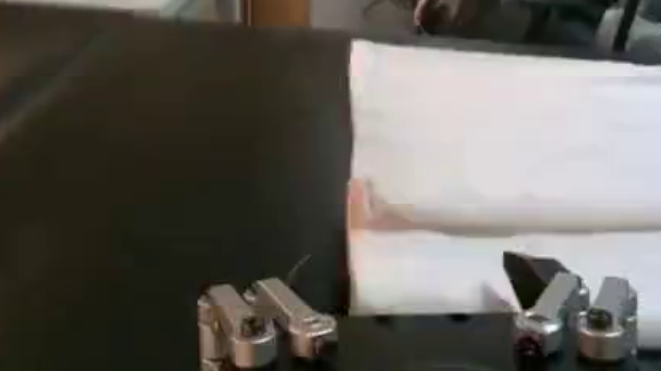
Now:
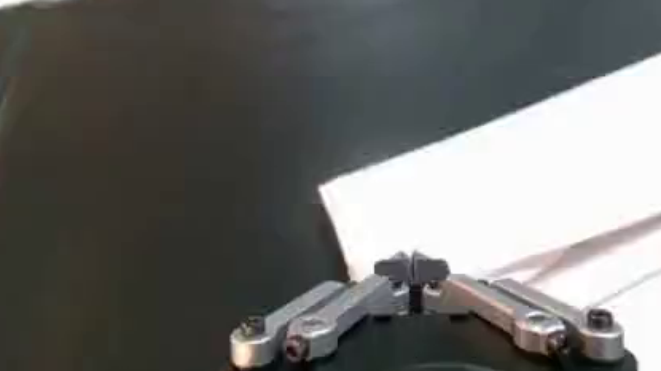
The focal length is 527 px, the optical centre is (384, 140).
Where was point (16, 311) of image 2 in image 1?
out of view
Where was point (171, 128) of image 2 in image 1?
[215, 149]
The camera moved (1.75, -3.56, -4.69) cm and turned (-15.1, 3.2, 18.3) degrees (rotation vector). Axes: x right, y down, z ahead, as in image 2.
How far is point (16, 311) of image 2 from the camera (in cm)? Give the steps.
In image 1: out of view, so can't triangulate
Estimated depth ≈ 28.9 cm
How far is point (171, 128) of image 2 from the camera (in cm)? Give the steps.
In image 1: (215, 149)
Lens distortion: small
Without the rotation = (215, 149) rotated by (15.1, -3.2, -18.3) degrees = (168, 69)
Parallax in y = 69 - 128 = -59 px
Pixels from centre = 69 - 140 = -71 px
Depth = (focal length · move down - pixels from centre · move ahead) / parallax = (527 · (-3.56) - (-71) · (-4.69)) / (-59) = (-1876.12 - 332.99) / (-59) = -2209.11 / (-59) = 37.4 cm
